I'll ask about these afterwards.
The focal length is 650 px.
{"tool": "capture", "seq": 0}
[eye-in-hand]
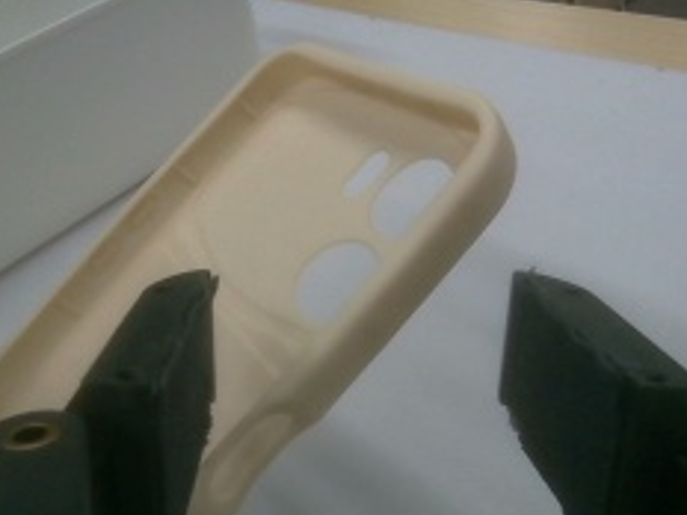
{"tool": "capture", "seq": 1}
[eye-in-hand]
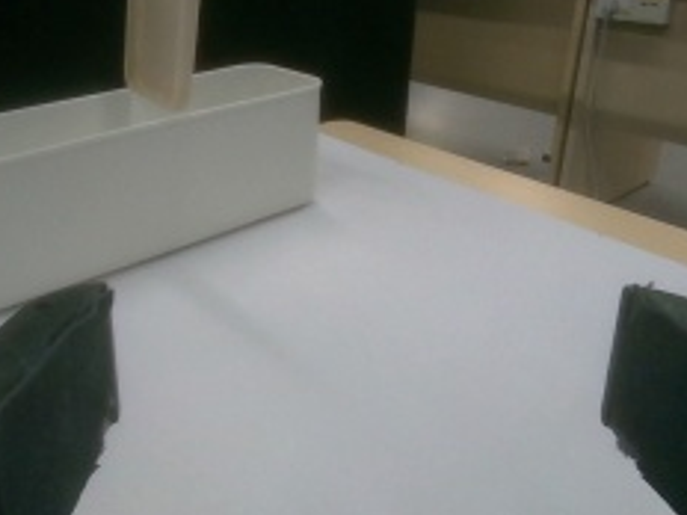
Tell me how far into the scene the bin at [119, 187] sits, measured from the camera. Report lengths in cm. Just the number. 39.4
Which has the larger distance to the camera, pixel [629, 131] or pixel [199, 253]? pixel [629, 131]
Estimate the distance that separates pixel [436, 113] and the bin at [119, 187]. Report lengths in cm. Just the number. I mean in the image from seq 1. 252.6
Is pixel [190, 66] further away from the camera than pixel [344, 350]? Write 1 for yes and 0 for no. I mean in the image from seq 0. 1
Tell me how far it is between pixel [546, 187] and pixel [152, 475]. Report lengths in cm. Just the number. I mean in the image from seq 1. 43.5
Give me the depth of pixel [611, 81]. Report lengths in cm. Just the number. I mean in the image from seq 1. 174.4
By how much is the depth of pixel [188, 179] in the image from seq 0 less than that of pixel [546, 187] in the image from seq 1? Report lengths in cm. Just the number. 40.4
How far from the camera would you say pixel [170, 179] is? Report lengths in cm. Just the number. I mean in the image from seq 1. 41.5
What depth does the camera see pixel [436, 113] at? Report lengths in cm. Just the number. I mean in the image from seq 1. 279.7
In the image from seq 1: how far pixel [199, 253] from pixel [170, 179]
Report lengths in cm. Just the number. 5.8
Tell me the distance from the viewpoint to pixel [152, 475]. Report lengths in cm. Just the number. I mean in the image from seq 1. 27.1
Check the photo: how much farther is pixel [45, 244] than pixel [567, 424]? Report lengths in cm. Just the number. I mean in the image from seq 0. 24.3
